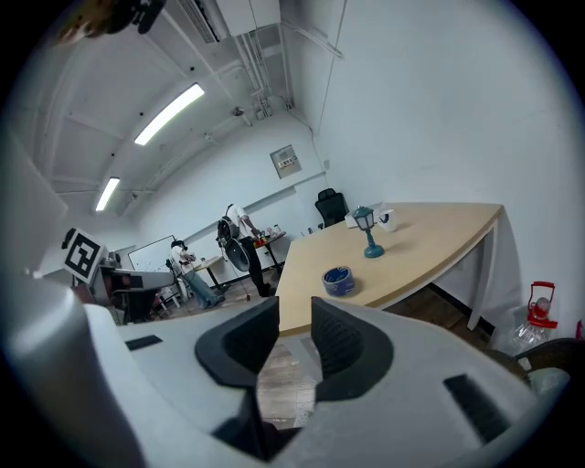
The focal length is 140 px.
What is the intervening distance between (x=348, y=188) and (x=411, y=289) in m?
1.95

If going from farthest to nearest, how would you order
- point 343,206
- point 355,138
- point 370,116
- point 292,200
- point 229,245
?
point 292,200, point 343,206, point 229,245, point 355,138, point 370,116

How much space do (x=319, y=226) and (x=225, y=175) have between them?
7.297ft

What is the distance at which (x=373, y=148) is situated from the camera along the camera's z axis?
100.5 centimetres

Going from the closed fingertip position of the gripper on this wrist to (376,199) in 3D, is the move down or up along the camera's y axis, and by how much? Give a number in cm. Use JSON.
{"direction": "up", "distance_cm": 38.1}

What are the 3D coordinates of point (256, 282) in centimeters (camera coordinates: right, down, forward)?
(-55.7, 80.3, 196.0)

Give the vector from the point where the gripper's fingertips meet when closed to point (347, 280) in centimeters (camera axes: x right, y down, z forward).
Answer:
(15.7, 8.6, 24.4)

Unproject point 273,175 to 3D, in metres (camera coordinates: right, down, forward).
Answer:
(-0.386, -1.085, 2.596)

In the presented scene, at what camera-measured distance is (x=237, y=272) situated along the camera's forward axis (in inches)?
118.22

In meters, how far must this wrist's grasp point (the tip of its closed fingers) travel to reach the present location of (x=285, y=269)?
0.62

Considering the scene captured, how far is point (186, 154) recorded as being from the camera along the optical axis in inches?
94.21

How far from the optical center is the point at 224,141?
2.52 metres

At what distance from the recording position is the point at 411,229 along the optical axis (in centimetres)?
49.1

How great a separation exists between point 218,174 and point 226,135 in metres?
0.89

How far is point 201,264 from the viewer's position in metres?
2.72

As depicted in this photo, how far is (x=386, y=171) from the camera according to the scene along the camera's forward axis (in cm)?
99.1

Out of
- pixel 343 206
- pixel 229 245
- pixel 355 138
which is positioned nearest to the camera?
pixel 355 138

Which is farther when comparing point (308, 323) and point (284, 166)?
point (284, 166)

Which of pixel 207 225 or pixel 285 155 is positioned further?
pixel 207 225

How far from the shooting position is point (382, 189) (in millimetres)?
1161

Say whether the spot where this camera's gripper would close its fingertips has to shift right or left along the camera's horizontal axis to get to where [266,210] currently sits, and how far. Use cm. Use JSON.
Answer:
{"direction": "left", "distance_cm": 54.1}

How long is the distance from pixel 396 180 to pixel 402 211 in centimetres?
34.2

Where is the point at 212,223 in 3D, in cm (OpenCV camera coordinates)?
(-182.5, -14.2, 284.6)

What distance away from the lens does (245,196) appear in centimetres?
270.9

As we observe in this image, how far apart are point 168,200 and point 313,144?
378.0 cm

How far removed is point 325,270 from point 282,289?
0.614 ft

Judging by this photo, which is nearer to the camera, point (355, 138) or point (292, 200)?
point (355, 138)
